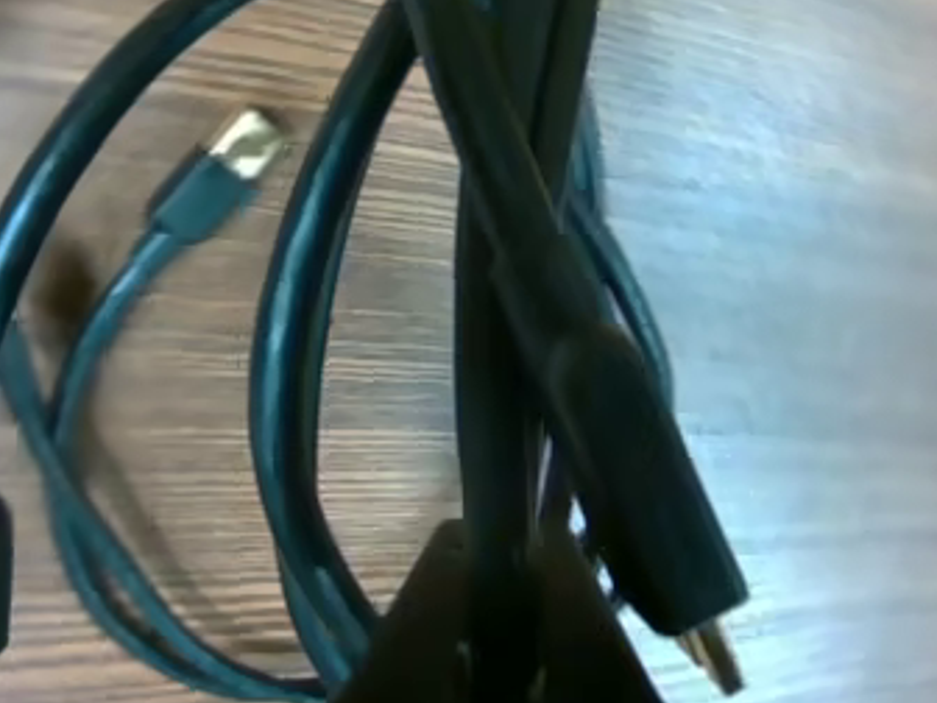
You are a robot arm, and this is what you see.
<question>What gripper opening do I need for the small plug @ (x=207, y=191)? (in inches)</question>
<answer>It's about 0.6 inches across.</answer>
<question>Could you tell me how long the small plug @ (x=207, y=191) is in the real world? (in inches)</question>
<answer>I make the small plug @ (x=207, y=191) about 1.3 inches.</answer>
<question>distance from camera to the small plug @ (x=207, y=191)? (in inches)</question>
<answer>I'd estimate 7.7 inches.</answer>
